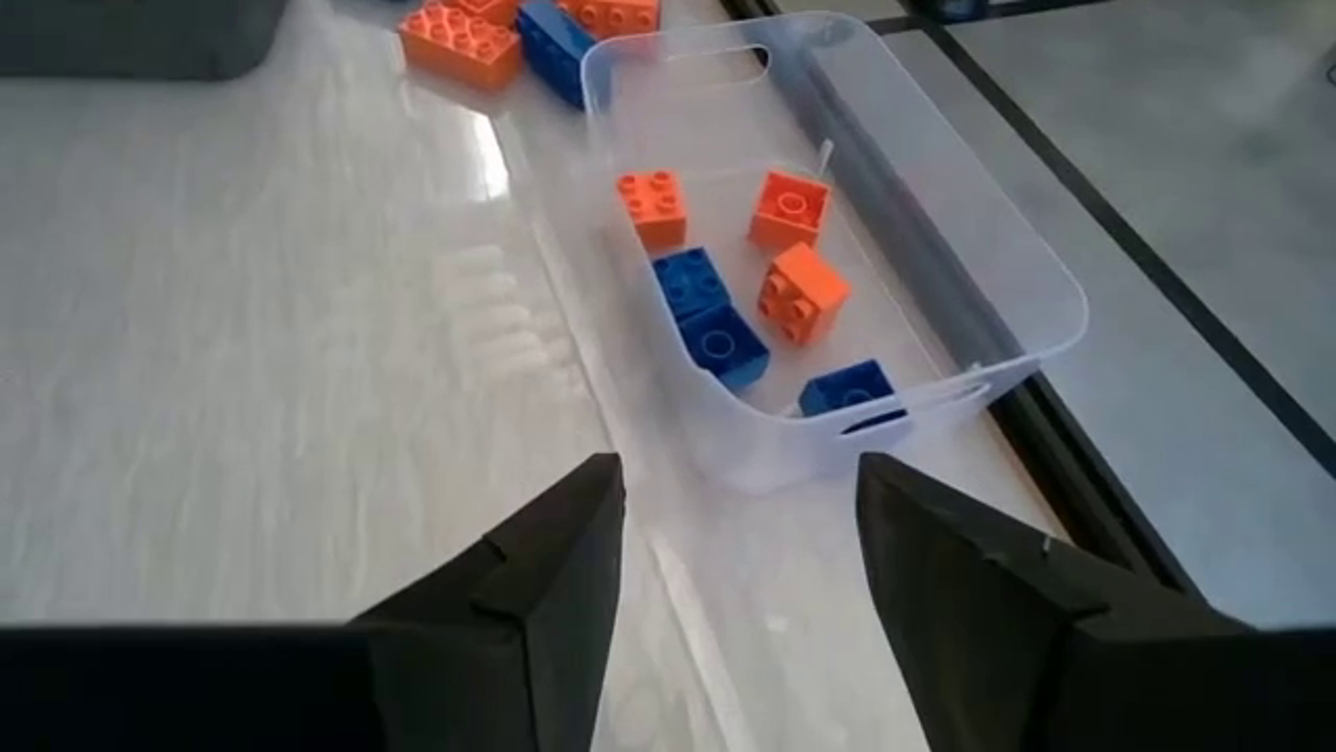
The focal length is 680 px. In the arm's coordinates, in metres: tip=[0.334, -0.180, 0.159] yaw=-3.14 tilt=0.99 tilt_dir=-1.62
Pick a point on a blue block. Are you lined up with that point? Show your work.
Blue block: at (725, 347)
Going straight down, the gripper lands at: (656, 690)
Offset right in the picture ≈ 0.024 m
Offset up in the picture ≈ 0.126 m
Picture right, in the arm's axes = (cos(yaw), sin(yaw)) = (cos(-3.14), sin(-3.14)) = (-1.000, -0.002)
Picture up, in the arm's axes = (-sin(yaw), cos(yaw)) = (0.002, -1.000)
Move = offset right * picture right + offset up * picture up = 0.024 * (-1.000, -0.002) + 0.126 * (0.002, -1.000) = (-0.024, -0.126) m
Target = tip + move = (0.334, -0.180) + (-0.024, -0.126) = (0.310, -0.306) m
Distance to move = sqrt((-0.024)^2 + (-0.126)^2) = 0.128 m
Lined up (within 0.02 m)? 0.128 >= 0.02, so no
